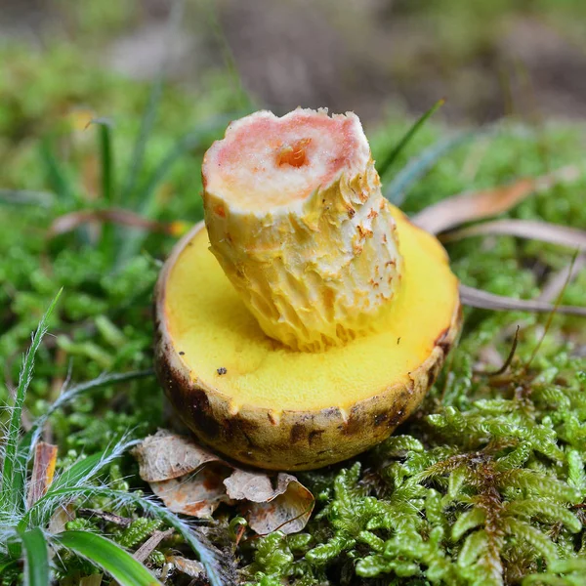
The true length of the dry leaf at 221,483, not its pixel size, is 4 centimeters.
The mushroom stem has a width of 3 centimeters.
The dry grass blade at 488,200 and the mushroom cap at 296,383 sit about 10 centimeters from each other.
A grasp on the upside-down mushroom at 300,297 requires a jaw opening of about 6 centimeters.
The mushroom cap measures 5 centimeters across.
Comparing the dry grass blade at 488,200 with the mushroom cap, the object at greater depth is the dry grass blade.
